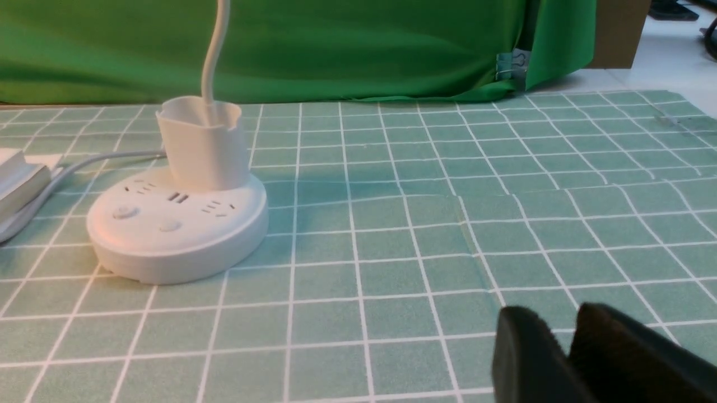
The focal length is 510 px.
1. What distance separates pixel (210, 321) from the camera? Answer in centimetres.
Roughly 33.3 cm from the viewpoint.
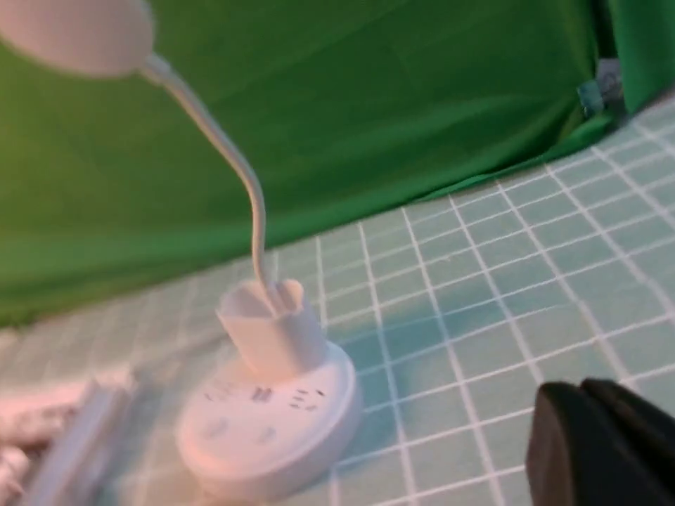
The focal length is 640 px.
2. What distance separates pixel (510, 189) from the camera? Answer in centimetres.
Roughly 62.7 cm from the viewpoint.
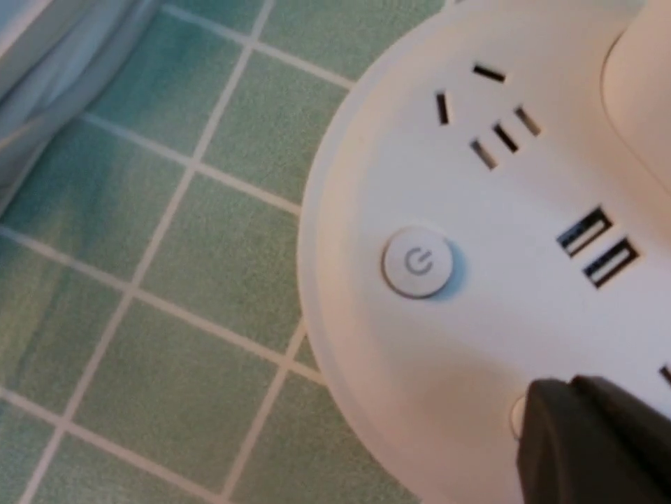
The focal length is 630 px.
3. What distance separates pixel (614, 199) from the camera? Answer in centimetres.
Roughly 14.3 cm from the viewpoint.
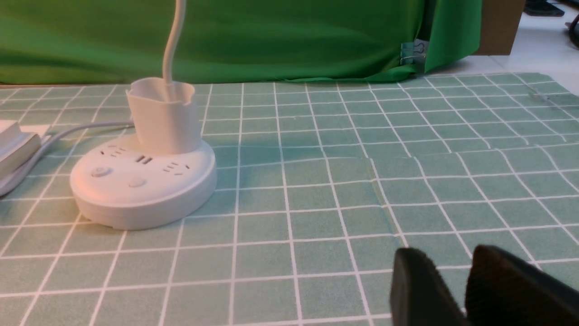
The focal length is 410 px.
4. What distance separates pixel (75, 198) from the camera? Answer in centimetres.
Roughly 37.3 cm from the viewpoint.
